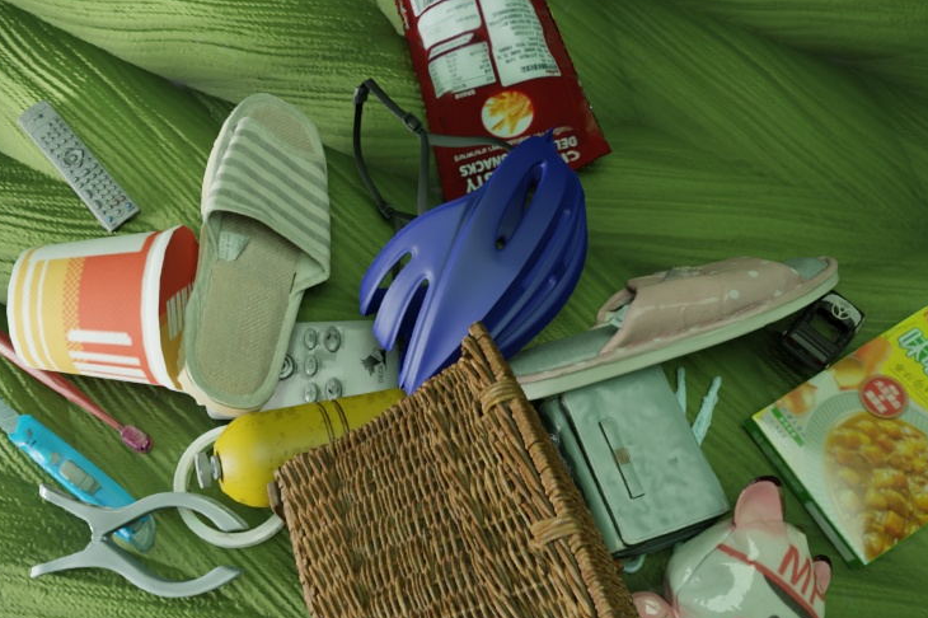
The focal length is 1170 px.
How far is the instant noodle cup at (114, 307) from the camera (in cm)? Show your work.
Edge pixels: (6, 307), (186, 307)
True span parallel to the image plane ~ 13.7 cm
Span in the image = 186 - 6 = 180 px
Distance from the camera = focal length * true span / span in the image = 1170 * 13.7 / 180 = 89.0 cm
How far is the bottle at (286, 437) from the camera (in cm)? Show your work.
Edge pixels: (247, 506), (394, 387)
True span parallel to the image plane ~ 13.8 cm
Span in the image = sqrt((394 - 247)**2 + (506 - 387)**2) = 189 px
Distance from the camera = focal length * true span / span in the image = 1170 * 13.8 / 189 = 85.4 cm
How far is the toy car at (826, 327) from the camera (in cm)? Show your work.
Edge pixels: (851, 302), (790, 363)
True span parallel to the image plane ~ 6.5 cm
Span in the image = sqrt((851 - 790)**2 + (363 - 302)**2) = 86 px
Distance from the camera = focal length * true span / span in the image = 1170 * 6.5 / 86 = 88.4 cm
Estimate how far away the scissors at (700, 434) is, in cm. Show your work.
Edge pixels: (685, 369), (628, 573)
True span parallel to the image plane ~ 15.9 cm
Span in the image = sqrt((685 - 628)**2 + (573 - 369)**2) = 212 px
Distance from the camera = focal length * true span / span in the image = 1170 * 15.9 / 212 = 87.8 cm
